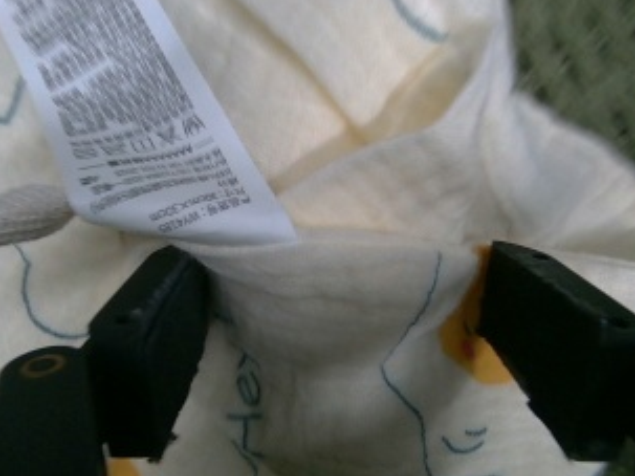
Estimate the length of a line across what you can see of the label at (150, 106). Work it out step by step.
True span ≈ 3.2 cm
Edge pixels: (61, 160), (202, 76)
Apparent span = √((202 − 61)² + (160 − 76)²) = 164 px
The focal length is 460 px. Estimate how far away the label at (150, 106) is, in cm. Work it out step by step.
Distance = focal length × true span / apparent span = 460 × 3.2 / 164 = 9.0 cm
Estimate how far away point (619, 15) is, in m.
0.11
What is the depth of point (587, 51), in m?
0.11
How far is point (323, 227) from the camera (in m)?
0.09
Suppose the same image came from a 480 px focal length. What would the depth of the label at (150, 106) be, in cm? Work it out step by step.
Distance = focal length × true span / apparent span = 480 × 3.2 / 164 = 9.4 cm
